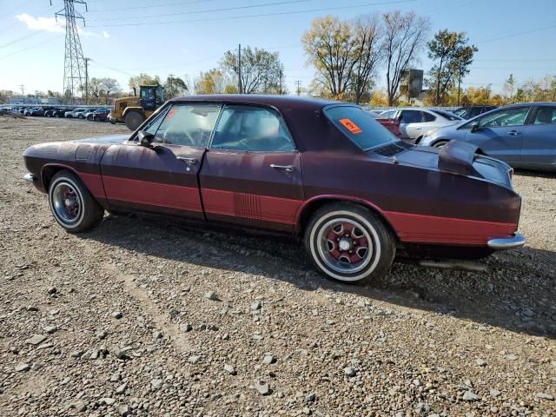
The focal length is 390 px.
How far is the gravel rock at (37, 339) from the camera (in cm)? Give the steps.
Edges: (28, 344), (44, 334)
Real size ≈ 11.5 cm
Apparent size = √((44 - 28)² + (344 - 334)²) = 19 px
Distance = focal length × real size / apparent size = 390 × 11.5 / 19 = 236.1 cm
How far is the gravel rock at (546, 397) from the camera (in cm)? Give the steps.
Edges: (535, 394), (554, 398)
Real size ≈ 9.6 cm
Apparent size = √((554 - 535)² + (398 - 394)²) = 19 px
Distance = focal length × real size / apparent size = 390 × 9.6 / 19 = 197.1 cm
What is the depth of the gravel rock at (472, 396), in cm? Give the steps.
Edges: (462, 396), (479, 397)
Real size ≈ 8.7 cm
Apparent size = √((479 - 462)² + (397 - 396)²) = 17 px
Distance = focal length × real size / apparent size = 390 × 8.7 / 17 = 199.6 cm
